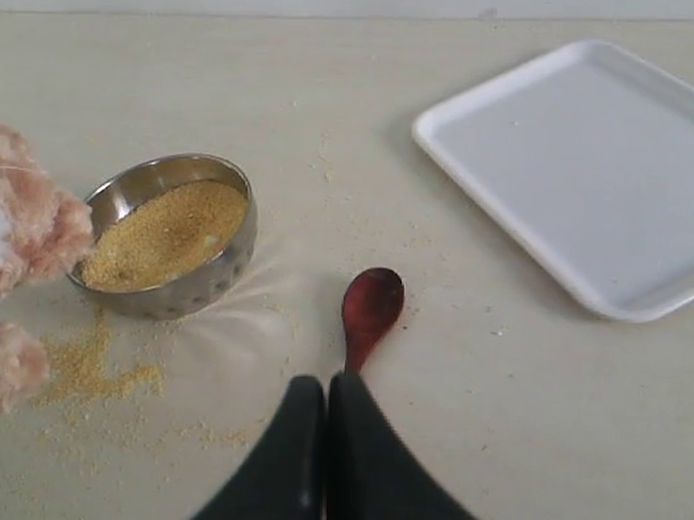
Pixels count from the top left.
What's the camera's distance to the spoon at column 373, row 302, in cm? approximately 42.6 cm
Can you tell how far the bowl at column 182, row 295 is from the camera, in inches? approximately 16.2 in
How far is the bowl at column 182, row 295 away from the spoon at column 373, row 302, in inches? approximately 4.8 in
